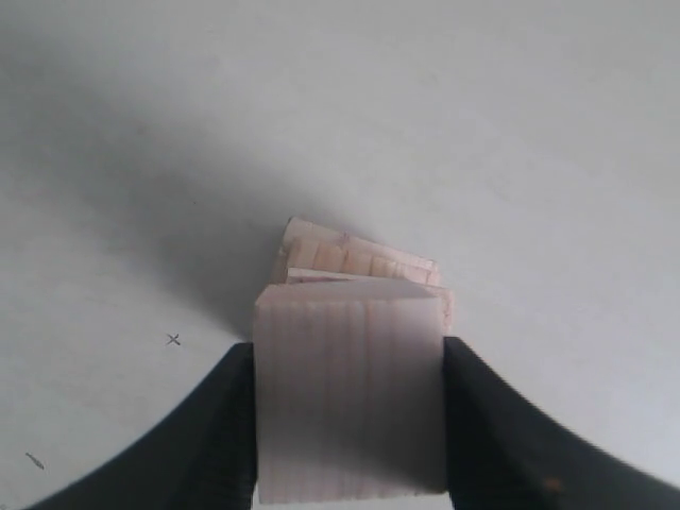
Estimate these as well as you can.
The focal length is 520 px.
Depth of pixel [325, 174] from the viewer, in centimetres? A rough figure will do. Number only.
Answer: 34
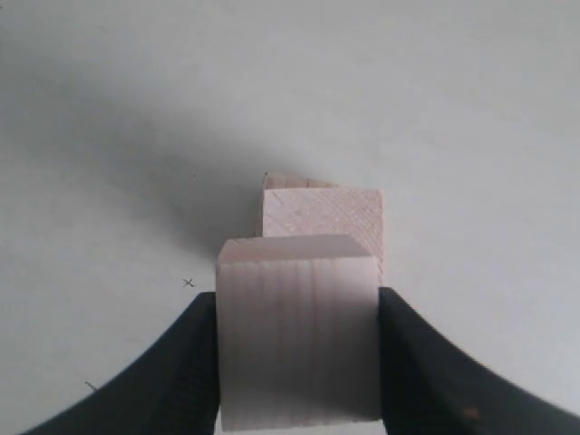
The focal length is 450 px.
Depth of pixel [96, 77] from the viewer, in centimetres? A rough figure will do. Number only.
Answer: 37
